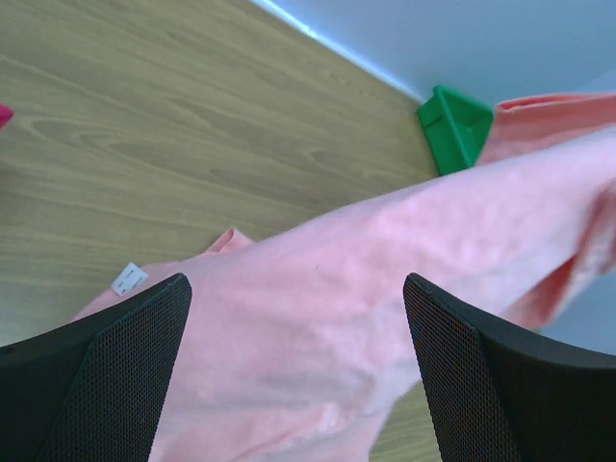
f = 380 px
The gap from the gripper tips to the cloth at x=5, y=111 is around 209 mm.
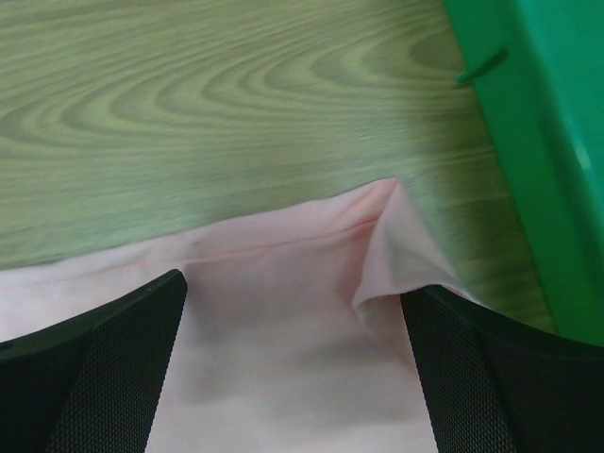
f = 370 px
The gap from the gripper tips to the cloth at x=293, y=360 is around 38 mm.
